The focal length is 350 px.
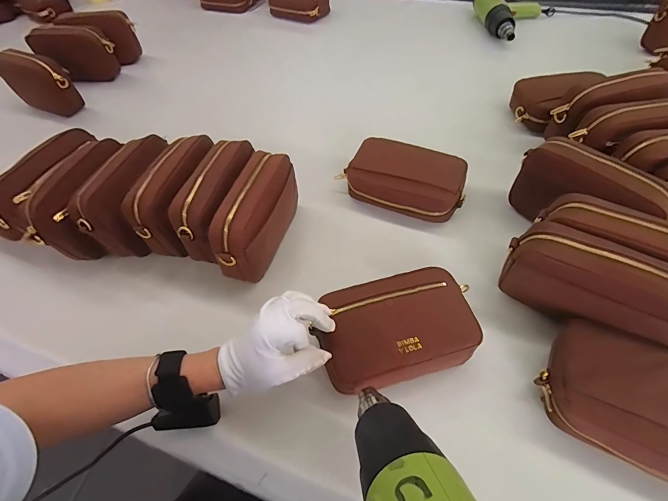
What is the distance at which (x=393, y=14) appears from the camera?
1.067m

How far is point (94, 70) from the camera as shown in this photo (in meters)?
0.928

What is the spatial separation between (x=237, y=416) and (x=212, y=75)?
1.011 meters

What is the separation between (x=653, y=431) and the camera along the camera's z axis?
13.24 inches

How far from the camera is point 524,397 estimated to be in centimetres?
42.5

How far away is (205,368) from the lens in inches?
15.07

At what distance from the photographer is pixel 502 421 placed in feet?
1.363

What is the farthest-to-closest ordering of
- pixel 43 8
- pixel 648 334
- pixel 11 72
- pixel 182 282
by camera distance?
1. pixel 43 8
2. pixel 11 72
3. pixel 182 282
4. pixel 648 334

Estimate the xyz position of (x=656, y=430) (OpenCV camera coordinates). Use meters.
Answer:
(0.313, 0.175, 0.337)

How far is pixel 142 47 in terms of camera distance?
100.7 centimetres

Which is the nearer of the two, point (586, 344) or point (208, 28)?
point (586, 344)

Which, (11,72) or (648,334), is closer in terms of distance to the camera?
(648,334)

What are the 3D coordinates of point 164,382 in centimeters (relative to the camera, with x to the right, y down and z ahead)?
(-17.7, 13.8, 36.2)

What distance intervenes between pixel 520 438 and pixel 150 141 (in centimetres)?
67.5

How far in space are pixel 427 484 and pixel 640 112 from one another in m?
0.609

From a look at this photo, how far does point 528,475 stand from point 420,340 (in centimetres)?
18.3

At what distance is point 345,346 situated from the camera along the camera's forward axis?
0.415m

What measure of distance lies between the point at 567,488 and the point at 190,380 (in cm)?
41.8

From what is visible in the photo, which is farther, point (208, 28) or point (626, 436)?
point (208, 28)

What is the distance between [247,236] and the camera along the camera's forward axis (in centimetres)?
46.3

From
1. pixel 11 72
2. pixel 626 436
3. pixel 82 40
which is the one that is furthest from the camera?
pixel 82 40

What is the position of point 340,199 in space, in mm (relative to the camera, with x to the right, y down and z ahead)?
(12, -92, 627)

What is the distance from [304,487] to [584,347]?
1.127 ft
